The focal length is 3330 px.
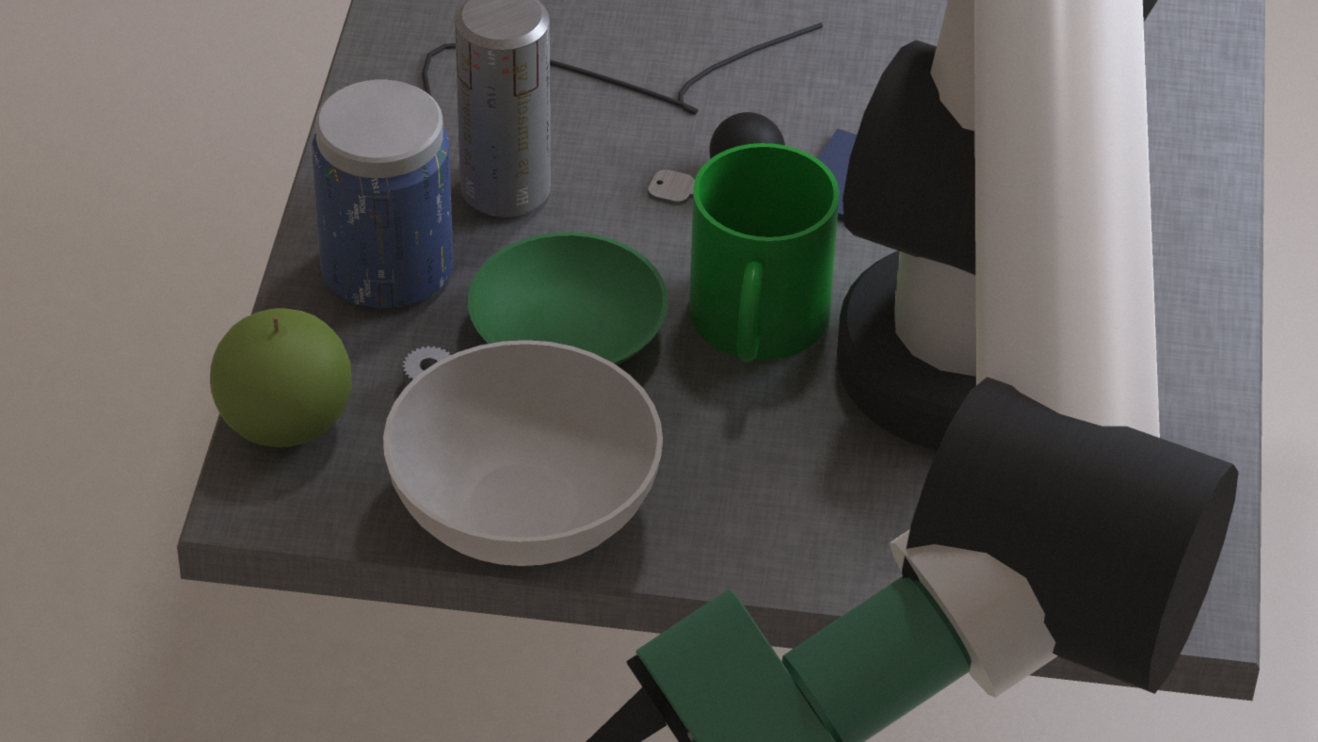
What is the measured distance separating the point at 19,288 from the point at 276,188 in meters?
0.241

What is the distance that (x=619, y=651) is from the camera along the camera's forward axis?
2518 mm

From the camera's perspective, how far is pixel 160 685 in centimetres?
248.6

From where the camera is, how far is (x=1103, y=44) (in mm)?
1605

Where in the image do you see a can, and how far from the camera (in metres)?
[504, 104], 1.884 metres

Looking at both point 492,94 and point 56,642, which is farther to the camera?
point 56,642

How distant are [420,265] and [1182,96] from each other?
49.6 centimetres

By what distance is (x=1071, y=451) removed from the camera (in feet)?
4.812

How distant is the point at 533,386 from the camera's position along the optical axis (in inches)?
71.31

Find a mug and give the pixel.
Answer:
(758, 274)

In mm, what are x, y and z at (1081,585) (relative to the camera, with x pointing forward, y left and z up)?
(1449, -184, -93)

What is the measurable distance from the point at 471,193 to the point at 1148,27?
1.487ft

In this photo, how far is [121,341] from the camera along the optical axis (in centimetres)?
274.4

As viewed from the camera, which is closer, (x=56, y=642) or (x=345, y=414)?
(x=345, y=414)

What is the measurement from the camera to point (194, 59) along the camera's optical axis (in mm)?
3001

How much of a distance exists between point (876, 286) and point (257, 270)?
1.051m

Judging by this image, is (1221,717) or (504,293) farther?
(1221,717)

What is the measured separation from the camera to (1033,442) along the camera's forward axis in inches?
57.89

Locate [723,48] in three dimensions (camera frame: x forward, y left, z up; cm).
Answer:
(206.4, -4.0, 20.0)
